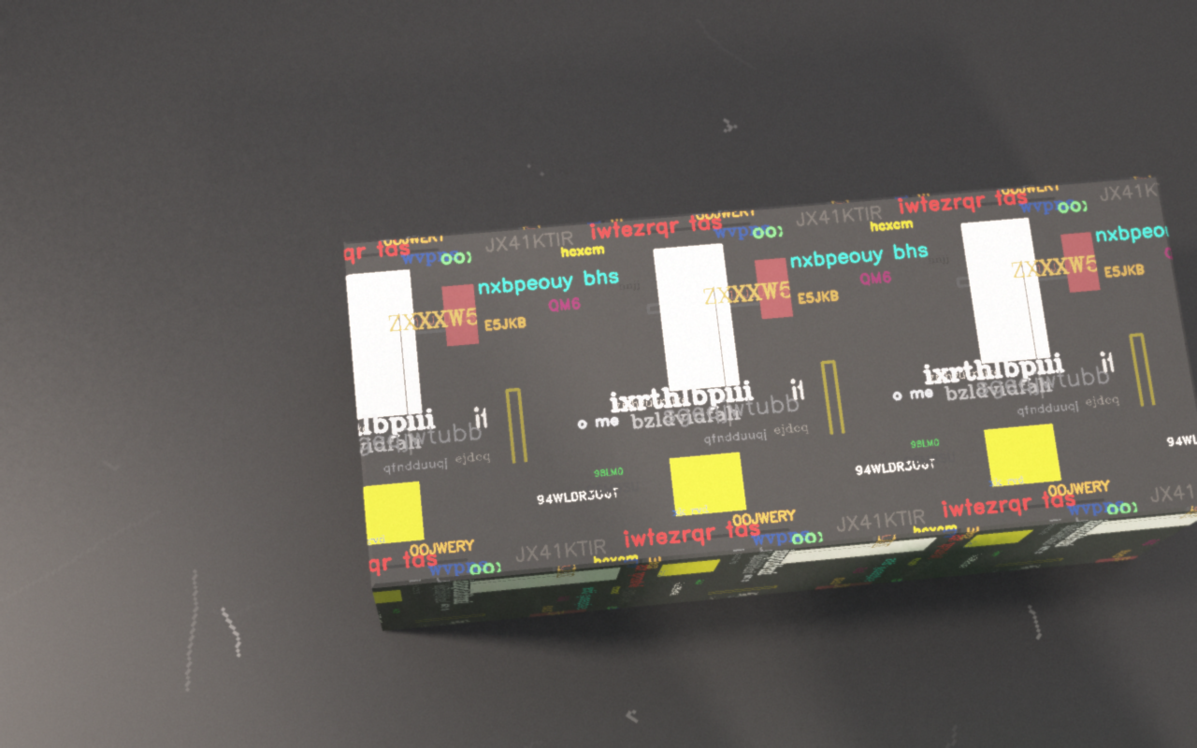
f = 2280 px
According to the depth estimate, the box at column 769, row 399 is 496 millimetres from the camera.
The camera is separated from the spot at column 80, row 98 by 573 millimetres.
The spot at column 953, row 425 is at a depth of 497 millimetres.
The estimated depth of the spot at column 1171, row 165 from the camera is 585 millimetres.
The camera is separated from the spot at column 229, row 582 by 545 millimetres.
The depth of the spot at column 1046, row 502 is 494 millimetres.
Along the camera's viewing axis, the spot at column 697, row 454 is 492 millimetres out.
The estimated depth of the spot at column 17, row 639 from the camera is 539 millimetres.
